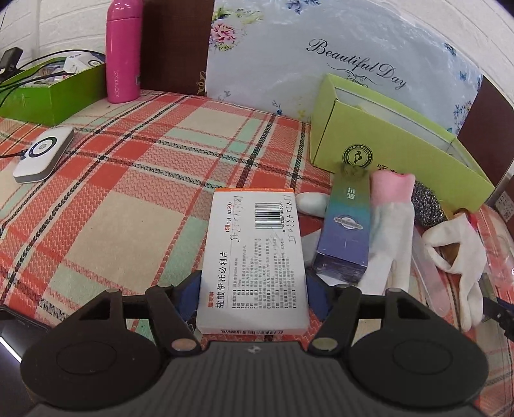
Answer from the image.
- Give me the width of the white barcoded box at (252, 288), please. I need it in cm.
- 6 cm.
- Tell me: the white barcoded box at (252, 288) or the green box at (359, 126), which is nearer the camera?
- The white barcoded box.
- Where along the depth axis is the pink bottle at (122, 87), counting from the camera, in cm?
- 32 cm.
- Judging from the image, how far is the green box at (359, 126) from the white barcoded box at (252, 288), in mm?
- 204 mm.
